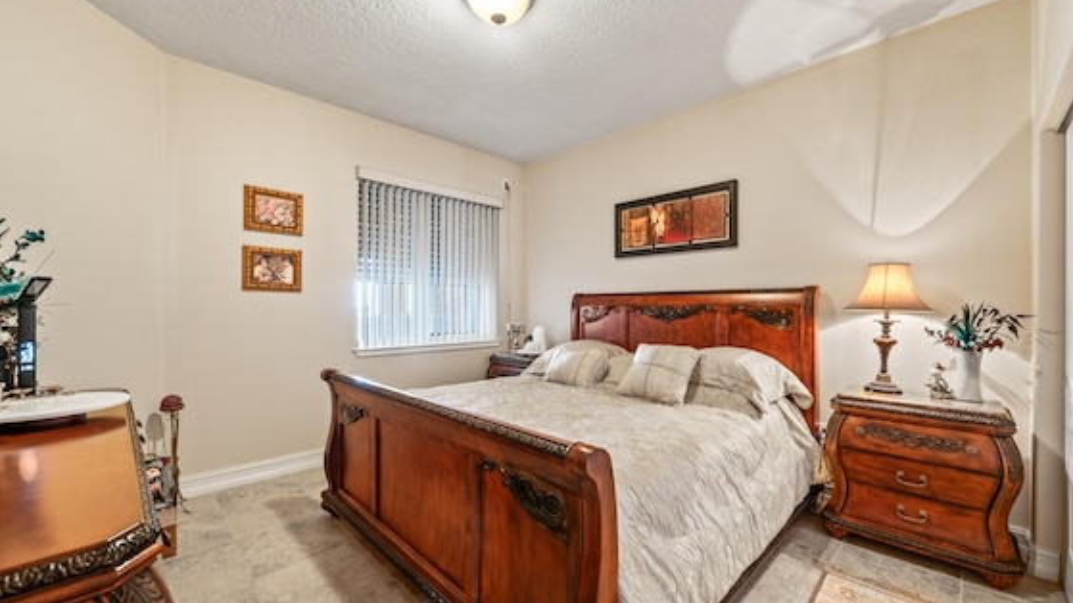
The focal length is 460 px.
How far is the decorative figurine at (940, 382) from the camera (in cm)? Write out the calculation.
Edge pixels: (935, 362), (945, 399)
Actual size ≈ 20.0 cm
Apparent size = √((945 − 935)² + (399 − 362)²) = 38 px
Distance from the camera = focal length × actual size ÷ apparent size = 460 × 20.0 ÷ 38 = 242.1 cm
